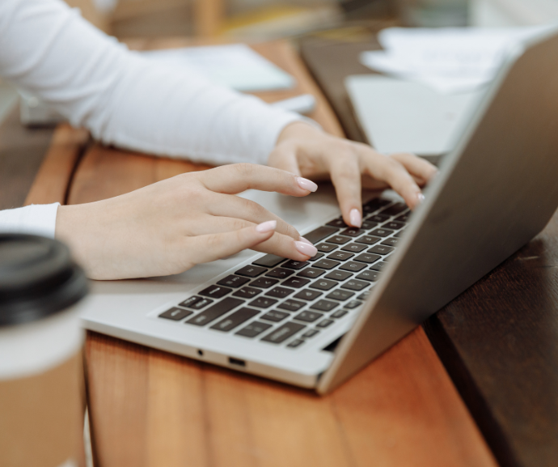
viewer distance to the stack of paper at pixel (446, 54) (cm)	106.6
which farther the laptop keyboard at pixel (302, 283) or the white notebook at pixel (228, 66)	white notebook
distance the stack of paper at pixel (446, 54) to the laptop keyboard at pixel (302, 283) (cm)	63.7
